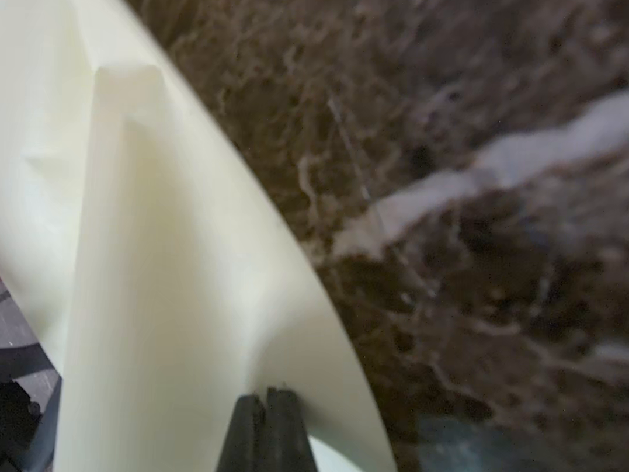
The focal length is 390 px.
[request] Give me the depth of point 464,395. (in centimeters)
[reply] Roughly 7.1 centimeters from the viewpoint.
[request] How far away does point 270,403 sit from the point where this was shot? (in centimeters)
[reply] It's roughly 9.1 centimeters from the lens.
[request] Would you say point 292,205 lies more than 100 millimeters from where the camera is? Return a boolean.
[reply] False
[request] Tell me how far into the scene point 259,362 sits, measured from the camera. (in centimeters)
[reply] It's 9.7 centimeters away.
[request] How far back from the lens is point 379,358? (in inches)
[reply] It's roughly 3.1 inches from the lens.
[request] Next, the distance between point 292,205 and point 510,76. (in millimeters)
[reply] Estimated: 39 millimeters.
